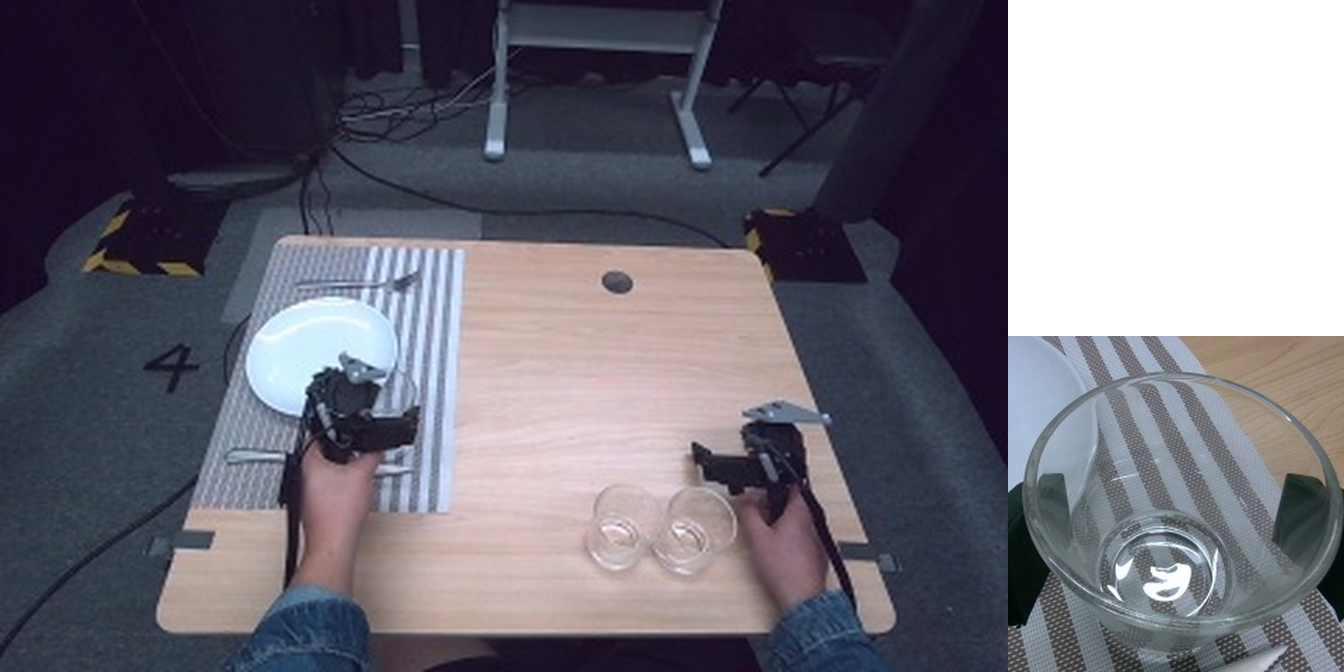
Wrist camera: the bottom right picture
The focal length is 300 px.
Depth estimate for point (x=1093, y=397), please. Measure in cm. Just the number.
9.3
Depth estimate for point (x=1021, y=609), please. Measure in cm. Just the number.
7.6
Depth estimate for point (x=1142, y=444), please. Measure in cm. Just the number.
11.3
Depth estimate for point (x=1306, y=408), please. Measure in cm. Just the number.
20.8
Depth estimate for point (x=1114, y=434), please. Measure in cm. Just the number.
10.5
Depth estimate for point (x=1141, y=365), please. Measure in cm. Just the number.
21.4
